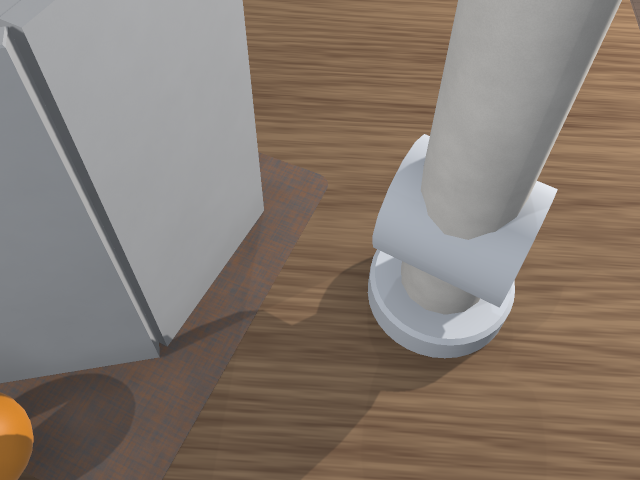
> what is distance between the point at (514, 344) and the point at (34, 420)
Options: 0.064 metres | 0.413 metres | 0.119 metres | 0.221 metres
0.413 metres
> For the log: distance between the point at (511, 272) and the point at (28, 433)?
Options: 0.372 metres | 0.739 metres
0.372 metres
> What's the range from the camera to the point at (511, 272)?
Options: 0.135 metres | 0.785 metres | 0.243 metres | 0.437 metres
0.437 metres
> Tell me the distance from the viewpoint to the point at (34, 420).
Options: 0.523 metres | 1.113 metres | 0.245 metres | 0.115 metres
0.523 metres
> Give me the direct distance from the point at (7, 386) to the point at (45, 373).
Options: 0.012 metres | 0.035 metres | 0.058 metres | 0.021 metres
0.035 metres
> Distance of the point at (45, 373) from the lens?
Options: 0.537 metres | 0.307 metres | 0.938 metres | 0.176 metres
0.537 metres
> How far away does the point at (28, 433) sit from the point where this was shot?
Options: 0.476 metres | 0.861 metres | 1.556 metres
0.476 metres
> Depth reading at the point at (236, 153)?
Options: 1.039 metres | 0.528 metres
0.528 metres
